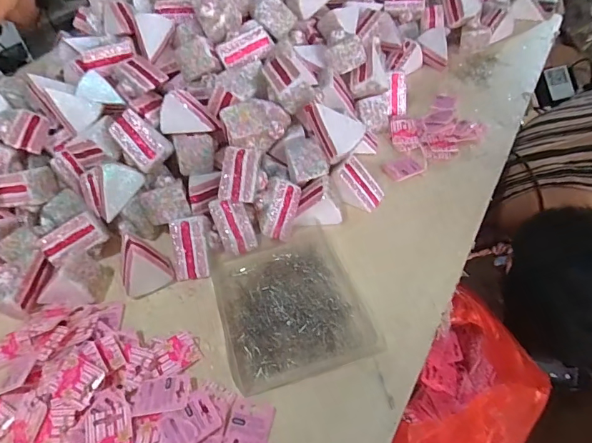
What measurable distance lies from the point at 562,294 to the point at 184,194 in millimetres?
616

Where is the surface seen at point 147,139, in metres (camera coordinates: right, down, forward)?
(-0.232, -0.128, 0.660)

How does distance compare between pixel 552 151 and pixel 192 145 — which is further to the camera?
pixel 552 151

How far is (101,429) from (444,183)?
0.638 meters

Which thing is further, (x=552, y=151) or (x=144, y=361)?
(x=552, y=151)

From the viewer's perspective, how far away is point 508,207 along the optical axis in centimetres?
82.8

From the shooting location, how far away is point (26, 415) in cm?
48.2

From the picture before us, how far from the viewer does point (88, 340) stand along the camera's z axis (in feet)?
1.732

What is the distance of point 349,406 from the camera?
49.8 cm

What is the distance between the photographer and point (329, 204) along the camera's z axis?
657mm

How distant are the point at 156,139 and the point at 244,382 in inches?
15.68

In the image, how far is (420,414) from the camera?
2.187 feet

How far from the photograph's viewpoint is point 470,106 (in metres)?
1.019

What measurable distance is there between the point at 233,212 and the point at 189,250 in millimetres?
87

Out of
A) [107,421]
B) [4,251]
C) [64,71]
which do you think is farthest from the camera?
[64,71]

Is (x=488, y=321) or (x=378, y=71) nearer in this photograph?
(x=488, y=321)

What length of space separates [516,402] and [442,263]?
0.697 ft

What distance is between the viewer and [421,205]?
724mm

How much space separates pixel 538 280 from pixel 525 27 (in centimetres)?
85.7

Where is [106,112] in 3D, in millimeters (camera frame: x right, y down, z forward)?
(-341, -196, 761)

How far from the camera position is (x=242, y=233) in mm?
653

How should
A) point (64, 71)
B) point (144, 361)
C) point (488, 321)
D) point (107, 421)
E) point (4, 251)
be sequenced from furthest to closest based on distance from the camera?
point (64, 71)
point (488, 321)
point (4, 251)
point (144, 361)
point (107, 421)

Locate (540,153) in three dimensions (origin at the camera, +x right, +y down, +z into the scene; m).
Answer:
(0.526, -0.146, 0.911)
